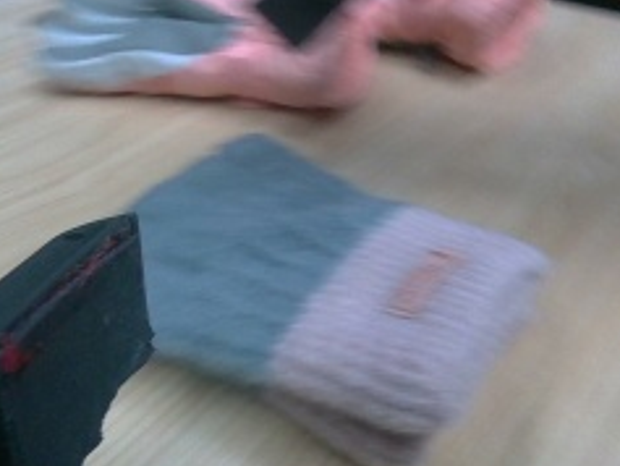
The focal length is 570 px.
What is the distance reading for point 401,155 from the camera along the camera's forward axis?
0.914 ft

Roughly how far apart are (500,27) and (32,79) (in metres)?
0.287

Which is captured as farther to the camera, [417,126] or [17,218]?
[417,126]

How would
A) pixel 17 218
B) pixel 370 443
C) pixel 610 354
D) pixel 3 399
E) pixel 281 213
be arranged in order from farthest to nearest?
pixel 17 218 > pixel 281 213 > pixel 610 354 > pixel 370 443 > pixel 3 399

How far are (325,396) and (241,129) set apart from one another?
18.3cm

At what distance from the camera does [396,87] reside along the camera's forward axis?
13.10 inches

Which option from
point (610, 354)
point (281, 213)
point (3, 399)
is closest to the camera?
point (3, 399)

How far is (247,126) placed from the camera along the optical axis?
304mm

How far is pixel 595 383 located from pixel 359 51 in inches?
8.35

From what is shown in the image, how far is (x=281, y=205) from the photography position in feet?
0.719

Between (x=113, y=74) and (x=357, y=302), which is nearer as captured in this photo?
(x=357, y=302)

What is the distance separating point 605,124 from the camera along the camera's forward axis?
0.294 m

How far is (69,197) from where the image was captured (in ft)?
0.864

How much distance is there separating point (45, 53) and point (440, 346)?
0.963 ft

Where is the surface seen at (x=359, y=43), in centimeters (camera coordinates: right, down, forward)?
(2.8, -10.6, 31.4)

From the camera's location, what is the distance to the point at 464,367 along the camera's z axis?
5.93 inches

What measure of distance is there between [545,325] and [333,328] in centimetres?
8.3

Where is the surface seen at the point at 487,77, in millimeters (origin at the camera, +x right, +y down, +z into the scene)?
(108, -95, 339)

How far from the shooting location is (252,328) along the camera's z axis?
171mm

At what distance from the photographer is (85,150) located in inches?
11.50

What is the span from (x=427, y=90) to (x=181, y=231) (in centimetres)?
18.4

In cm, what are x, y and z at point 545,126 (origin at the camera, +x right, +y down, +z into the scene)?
(12.5, -5.6, 29.3)
